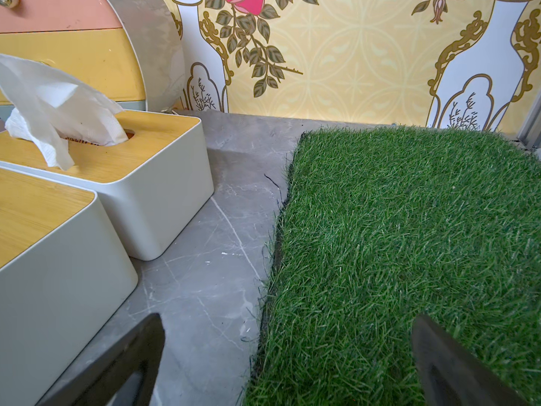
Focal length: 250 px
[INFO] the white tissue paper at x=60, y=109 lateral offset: 18.8 centimeters to the left
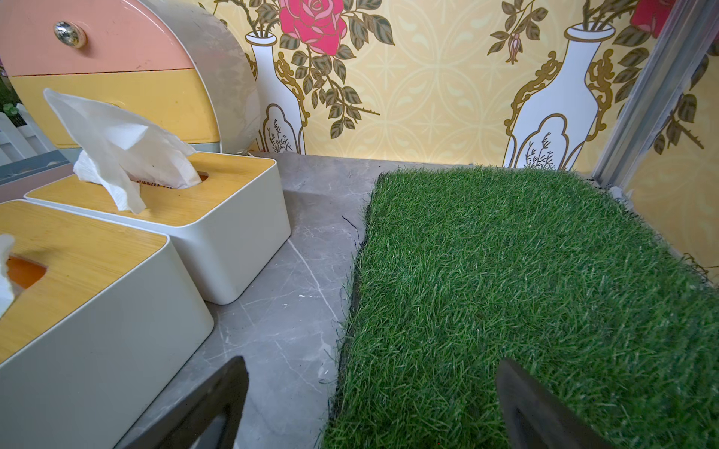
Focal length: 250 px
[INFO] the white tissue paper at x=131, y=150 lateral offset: 19.3 centimeters to the left
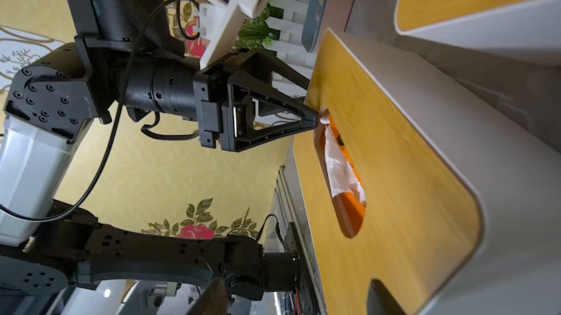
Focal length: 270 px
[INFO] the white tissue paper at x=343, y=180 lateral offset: 3.2 centimeters to the right
